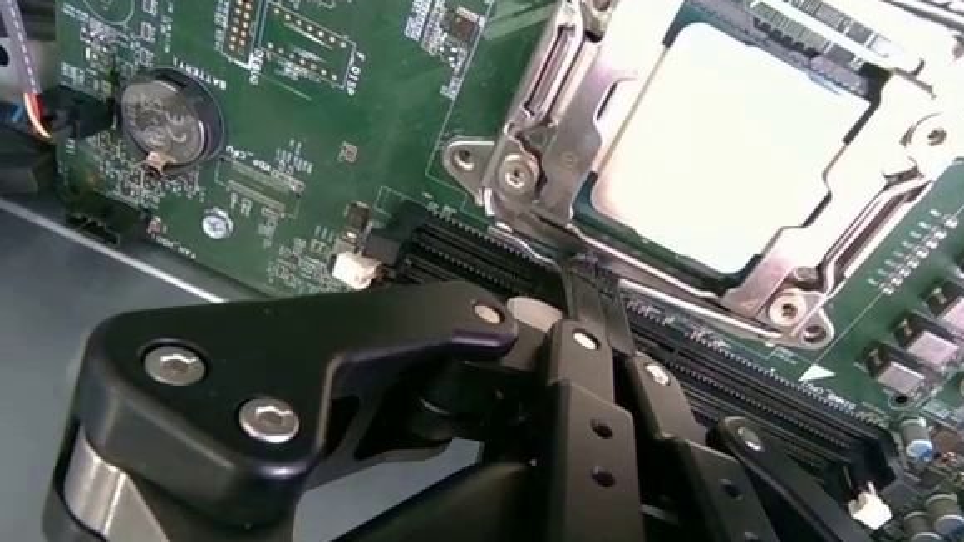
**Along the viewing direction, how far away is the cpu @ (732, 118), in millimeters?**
approximately 128 millimeters

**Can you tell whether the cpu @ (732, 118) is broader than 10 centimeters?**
no

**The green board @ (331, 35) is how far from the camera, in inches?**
approximately 5.5 inches

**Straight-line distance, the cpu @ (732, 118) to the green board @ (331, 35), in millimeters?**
approximately 85 millimeters

